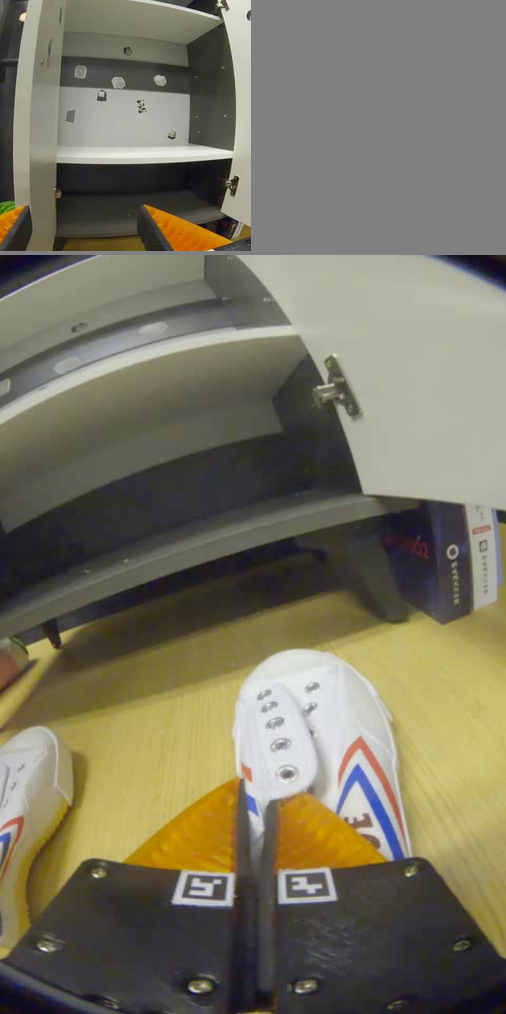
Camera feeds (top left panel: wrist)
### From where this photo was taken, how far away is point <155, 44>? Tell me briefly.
That's 71.0 centimeters.

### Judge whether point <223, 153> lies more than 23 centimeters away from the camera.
yep

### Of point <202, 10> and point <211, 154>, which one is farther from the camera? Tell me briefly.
It would be point <202, 10>.

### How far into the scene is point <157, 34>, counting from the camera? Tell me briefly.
Approximately 67.7 centimeters.

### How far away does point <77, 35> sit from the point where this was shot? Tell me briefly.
The camera is 63.8 centimeters from point <77, 35>.

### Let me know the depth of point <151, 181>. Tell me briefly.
I'd say 69.9 centimeters.

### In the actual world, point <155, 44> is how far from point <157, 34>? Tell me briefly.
4.5 centimeters

